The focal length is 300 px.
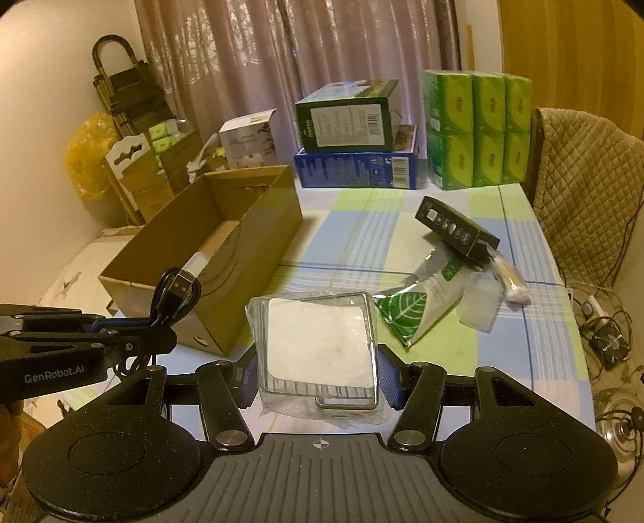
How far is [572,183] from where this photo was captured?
580 millimetres

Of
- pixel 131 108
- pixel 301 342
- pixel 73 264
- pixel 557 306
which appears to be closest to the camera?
pixel 301 342

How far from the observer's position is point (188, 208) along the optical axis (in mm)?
578

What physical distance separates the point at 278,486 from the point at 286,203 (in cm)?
53.0

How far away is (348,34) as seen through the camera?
4.069 ft

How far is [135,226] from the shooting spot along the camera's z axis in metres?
1.454

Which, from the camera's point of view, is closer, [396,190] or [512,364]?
[512,364]

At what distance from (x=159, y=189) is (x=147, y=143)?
0.502m

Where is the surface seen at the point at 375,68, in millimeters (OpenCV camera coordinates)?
(283, -1026, 1353)

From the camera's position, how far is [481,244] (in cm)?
41.6

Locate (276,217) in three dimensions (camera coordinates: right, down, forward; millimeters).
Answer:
(-77, -76, 513)

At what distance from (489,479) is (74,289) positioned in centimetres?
165.6

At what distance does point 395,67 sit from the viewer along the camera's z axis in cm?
129.3

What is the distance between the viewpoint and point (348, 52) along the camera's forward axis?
1.306 metres

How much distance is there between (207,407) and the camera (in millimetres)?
64

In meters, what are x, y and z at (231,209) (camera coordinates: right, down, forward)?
(-0.205, -0.118, 0.660)

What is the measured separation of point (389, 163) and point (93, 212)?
1.743 m

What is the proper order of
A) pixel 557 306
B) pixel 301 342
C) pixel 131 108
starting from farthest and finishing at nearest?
pixel 131 108, pixel 557 306, pixel 301 342

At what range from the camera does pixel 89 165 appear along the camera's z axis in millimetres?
1215

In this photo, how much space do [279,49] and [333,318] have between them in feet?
5.560

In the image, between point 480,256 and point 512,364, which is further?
point 480,256

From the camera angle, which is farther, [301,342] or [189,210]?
[189,210]

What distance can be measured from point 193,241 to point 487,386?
625mm
